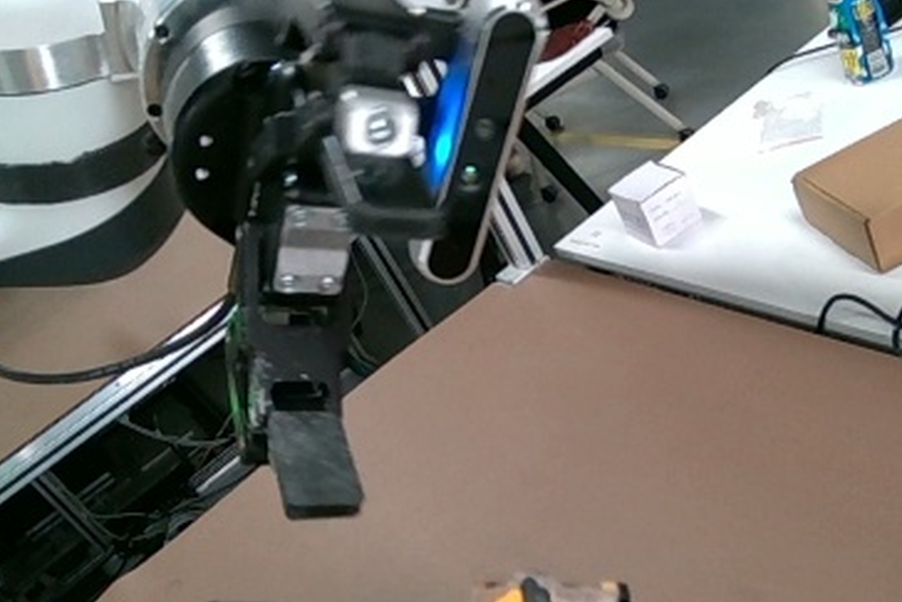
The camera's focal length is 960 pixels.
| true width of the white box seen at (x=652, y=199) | 93 millimeters |
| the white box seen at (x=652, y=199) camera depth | 1199 millimeters |
